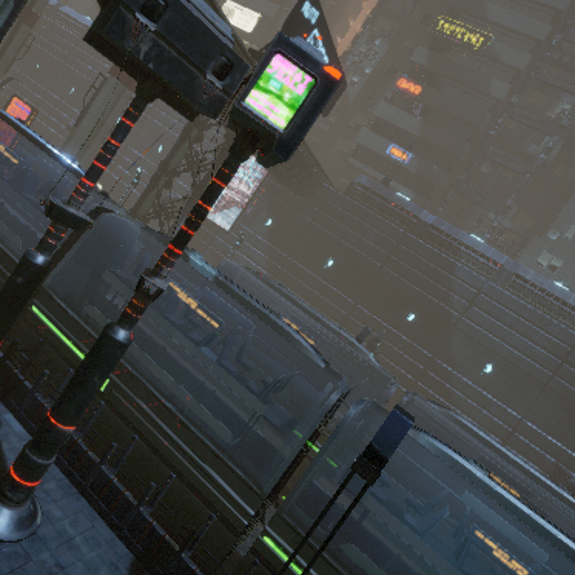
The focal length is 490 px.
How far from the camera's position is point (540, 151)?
44.5m

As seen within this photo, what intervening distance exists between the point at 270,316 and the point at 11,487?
6440 mm

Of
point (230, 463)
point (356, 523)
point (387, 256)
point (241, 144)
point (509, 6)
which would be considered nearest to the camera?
point (241, 144)

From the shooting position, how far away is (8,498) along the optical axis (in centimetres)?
856

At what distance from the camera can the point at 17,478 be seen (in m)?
8.55

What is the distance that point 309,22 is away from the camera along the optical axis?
59.3 feet

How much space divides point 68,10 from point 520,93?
144 feet

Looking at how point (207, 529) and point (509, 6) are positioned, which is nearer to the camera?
point (207, 529)

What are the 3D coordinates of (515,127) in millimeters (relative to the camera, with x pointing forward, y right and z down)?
(45382, 20439, -14707)

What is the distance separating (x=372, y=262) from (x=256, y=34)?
1286 inches

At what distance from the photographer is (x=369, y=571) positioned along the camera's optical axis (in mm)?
10432

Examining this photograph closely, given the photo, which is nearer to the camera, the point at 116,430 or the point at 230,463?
the point at 230,463

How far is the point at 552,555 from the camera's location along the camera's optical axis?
15632 millimetres

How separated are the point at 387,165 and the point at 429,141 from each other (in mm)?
4100

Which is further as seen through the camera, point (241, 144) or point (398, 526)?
point (398, 526)

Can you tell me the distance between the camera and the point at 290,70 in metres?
6.93

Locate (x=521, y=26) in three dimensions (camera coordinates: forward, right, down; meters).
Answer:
(42.93, 20.22, -22.82)

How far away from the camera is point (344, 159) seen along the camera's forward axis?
4612cm

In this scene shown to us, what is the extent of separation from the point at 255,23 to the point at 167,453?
5182 cm

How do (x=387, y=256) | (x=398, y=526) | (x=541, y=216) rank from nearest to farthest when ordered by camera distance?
1. (x=398, y=526)
2. (x=387, y=256)
3. (x=541, y=216)

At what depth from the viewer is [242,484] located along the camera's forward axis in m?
11.1

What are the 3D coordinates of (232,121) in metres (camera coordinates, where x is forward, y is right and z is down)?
(8.13, -0.97, -2.86)

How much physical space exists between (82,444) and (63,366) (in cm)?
278
